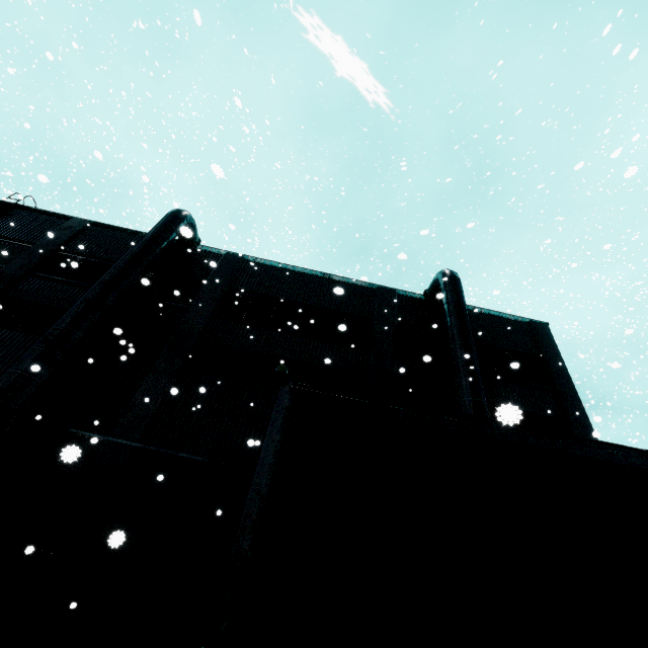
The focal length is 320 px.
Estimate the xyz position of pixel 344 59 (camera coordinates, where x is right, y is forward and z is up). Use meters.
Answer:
(0.02, 0.26, 0.21)

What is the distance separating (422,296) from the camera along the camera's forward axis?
16625 millimetres

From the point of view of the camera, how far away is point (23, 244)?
15.0 metres

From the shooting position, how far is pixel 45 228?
15977 mm

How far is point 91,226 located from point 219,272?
7.47m

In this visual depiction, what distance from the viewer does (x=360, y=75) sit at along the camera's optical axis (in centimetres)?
27

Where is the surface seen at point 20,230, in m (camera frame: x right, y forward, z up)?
(-14.61, 15.61, 4.51)

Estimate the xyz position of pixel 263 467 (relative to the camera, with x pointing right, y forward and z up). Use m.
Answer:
(-0.57, 3.07, -1.36)

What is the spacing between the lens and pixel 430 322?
1570 centimetres

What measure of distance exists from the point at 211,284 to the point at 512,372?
14.2 m

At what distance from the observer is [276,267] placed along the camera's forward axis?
54.7 feet

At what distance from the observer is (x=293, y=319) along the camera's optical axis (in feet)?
48.0

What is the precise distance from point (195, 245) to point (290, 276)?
5110mm

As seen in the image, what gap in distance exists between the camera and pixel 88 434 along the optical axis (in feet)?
31.9

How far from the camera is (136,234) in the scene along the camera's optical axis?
1666 centimetres
